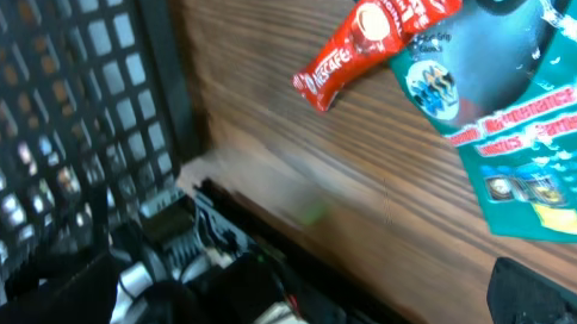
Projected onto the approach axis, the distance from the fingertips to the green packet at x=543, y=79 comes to 2 in.
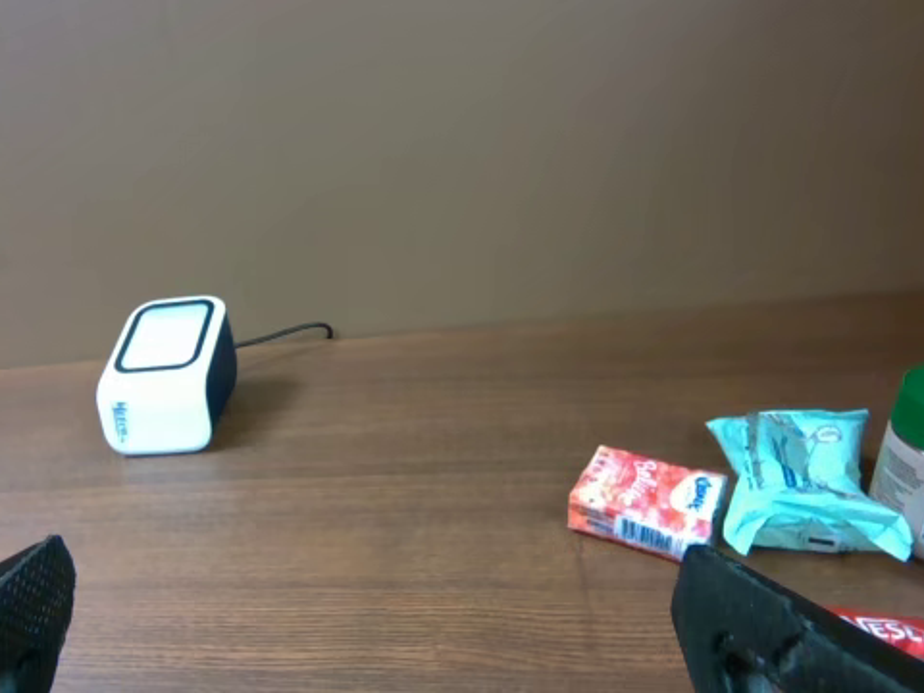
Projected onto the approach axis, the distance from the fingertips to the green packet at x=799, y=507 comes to 7 in.
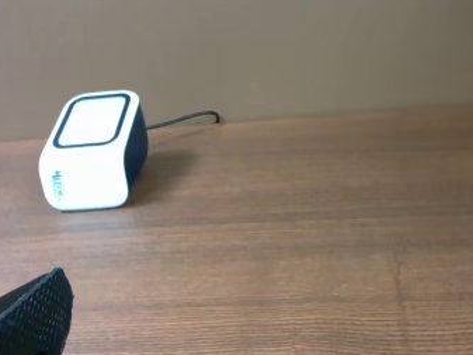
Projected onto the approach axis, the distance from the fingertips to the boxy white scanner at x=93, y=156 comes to 13 in.
